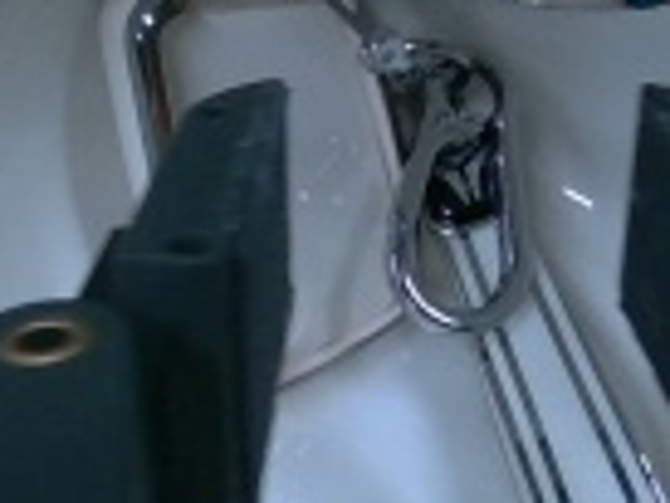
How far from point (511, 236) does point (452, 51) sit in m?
0.030

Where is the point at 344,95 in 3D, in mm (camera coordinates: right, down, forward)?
(2, -23, 152)

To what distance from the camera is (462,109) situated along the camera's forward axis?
0.161 m

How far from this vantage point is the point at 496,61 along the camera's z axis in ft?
0.524

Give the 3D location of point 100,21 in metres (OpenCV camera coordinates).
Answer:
(-0.028, -0.028, 0.127)

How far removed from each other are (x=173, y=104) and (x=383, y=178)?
0.034 metres

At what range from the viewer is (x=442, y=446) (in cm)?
16.4

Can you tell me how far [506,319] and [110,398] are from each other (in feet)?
0.325

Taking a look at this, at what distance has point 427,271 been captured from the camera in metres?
0.161

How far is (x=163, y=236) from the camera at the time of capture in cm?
7.9

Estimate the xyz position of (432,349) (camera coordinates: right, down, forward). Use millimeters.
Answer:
(15, 15, 167)

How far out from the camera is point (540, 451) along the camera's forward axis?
152 millimetres

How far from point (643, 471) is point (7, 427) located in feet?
0.348

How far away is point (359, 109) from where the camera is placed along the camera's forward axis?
15.4 centimetres

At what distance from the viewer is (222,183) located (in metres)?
0.088

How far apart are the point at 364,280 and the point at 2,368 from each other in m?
0.097

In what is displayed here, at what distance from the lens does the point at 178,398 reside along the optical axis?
78 millimetres
